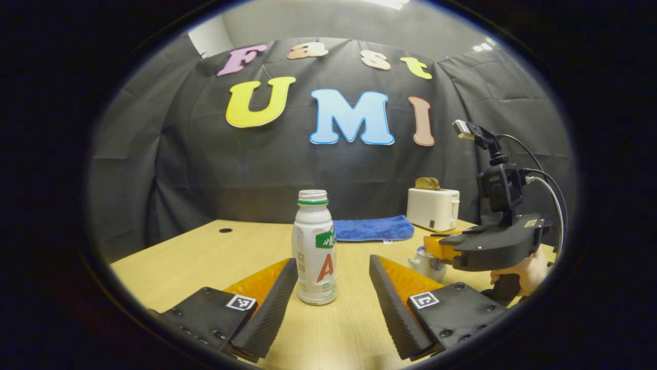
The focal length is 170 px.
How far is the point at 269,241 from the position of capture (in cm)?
48.0

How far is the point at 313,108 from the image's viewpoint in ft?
2.120

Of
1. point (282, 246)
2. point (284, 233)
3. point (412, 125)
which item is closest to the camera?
point (282, 246)

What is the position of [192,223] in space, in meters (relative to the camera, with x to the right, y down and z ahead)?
(-0.730, 0.216, 0.628)

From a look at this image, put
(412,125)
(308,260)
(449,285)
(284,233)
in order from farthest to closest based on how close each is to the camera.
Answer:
(412,125) > (284,233) > (308,260) > (449,285)

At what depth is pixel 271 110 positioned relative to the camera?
0.620 m

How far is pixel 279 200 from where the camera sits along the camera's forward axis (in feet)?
2.168

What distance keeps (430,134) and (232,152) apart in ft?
3.191

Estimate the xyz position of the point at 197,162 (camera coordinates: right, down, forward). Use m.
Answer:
(-0.658, -0.143, 0.615)

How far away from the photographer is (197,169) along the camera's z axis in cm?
61.8

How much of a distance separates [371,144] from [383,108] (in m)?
0.228

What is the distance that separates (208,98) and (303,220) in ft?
3.176

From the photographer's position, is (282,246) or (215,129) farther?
(215,129)

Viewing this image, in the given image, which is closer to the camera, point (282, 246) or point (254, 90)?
point (282, 246)

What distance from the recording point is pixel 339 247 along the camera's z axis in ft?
1.448

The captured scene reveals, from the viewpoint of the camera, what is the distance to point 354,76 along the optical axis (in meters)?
0.652

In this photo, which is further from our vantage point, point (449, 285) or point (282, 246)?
point (282, 246)

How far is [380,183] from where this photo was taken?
68.1 centimetres

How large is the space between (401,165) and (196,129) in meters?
1.051

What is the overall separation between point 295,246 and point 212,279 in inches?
9.26

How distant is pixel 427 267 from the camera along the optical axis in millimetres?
226

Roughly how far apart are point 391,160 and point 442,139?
0.373 metres

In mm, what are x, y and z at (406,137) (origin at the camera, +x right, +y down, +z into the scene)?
(362, -267, 683)
